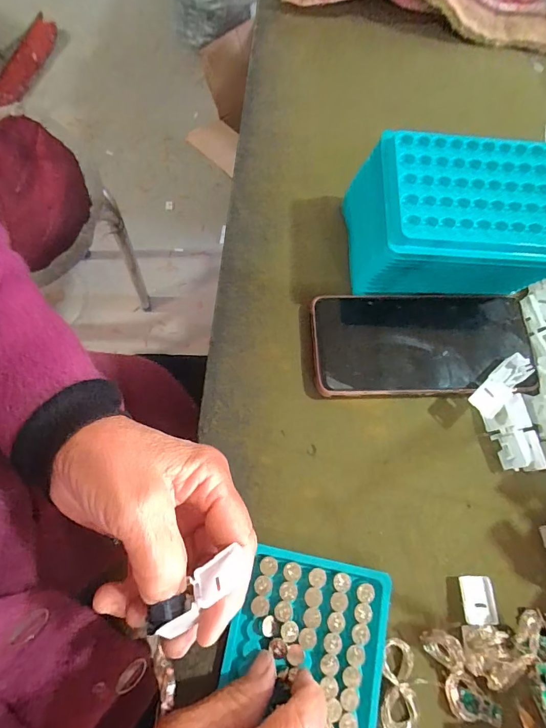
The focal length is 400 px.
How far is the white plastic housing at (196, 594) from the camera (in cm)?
19.4
